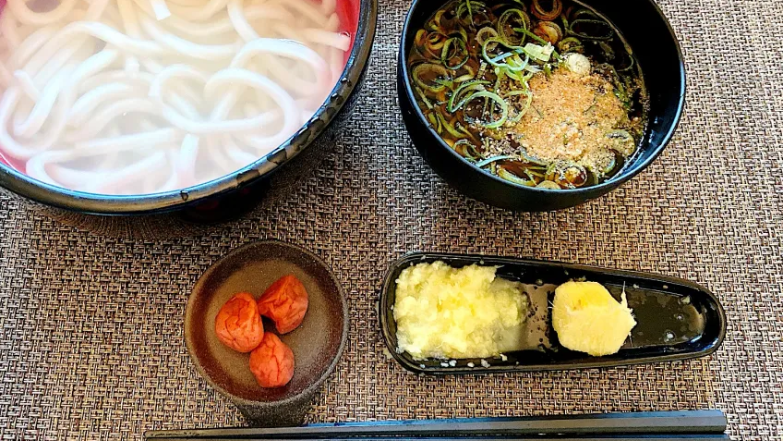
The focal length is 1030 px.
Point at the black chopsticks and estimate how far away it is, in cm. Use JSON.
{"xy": [486, 434], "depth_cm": 38.7}
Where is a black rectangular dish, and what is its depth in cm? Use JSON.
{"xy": [648, 300], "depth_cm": 40.1}
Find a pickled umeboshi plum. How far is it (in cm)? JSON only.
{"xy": [239, 324], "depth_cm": 38.9}
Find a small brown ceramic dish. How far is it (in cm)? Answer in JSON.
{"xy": [302, 340], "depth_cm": 40.0}
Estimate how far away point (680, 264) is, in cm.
42.4
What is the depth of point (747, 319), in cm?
41.5
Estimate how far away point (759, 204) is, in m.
0.433
